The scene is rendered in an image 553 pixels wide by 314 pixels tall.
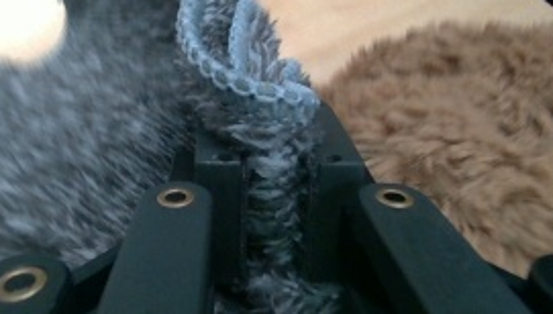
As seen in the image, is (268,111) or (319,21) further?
(319,21)

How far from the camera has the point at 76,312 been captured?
6.3 cm

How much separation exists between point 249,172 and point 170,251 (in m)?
0.03

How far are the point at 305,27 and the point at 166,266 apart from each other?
0.28 m

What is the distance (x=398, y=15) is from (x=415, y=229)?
315 mm

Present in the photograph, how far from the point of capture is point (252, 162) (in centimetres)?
8.9

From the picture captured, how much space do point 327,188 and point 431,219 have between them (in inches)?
0.77

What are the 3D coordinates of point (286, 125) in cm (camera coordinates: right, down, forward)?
(0.2, -0.6, 8.9)

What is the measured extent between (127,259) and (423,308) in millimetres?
38

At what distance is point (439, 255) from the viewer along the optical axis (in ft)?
0.21

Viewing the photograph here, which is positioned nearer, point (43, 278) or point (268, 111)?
point (43, 278)

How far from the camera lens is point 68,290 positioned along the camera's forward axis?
0.193ft

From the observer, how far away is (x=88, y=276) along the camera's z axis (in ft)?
0.22

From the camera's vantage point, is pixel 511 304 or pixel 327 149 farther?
pixel 327 149

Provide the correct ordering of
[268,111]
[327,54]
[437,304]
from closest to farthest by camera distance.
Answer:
[437,304] → [268,111] → [327,54]

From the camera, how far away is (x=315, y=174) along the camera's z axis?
8.7 centimetres

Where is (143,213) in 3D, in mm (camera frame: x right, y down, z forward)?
(-22, 9, 70)

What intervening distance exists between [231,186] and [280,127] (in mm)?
15

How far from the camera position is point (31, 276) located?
59 millimetres

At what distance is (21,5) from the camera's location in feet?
0.82

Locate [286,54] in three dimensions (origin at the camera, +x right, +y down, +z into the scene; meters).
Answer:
(0.006, -0.069, 0.295)

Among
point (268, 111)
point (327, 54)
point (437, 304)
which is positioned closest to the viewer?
point (437, 304)

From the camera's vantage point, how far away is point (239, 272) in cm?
9.0
